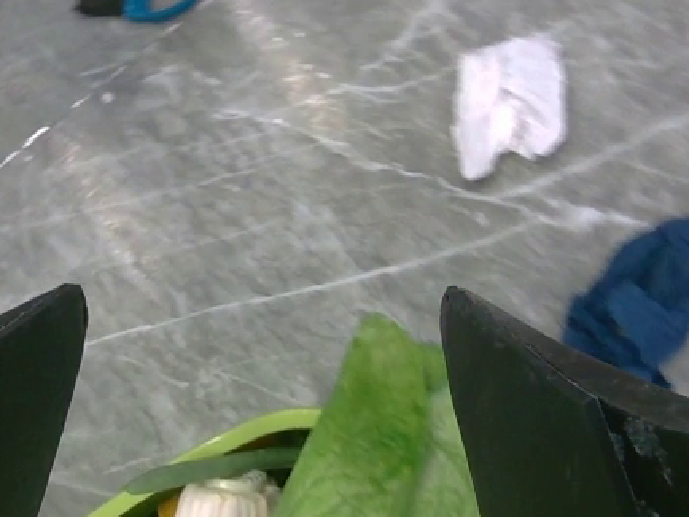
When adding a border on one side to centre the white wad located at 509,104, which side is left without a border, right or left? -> Left.
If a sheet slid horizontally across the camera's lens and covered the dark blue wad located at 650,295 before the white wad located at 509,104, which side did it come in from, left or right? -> Right.
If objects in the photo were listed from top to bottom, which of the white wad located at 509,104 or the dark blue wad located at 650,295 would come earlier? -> The white wad.
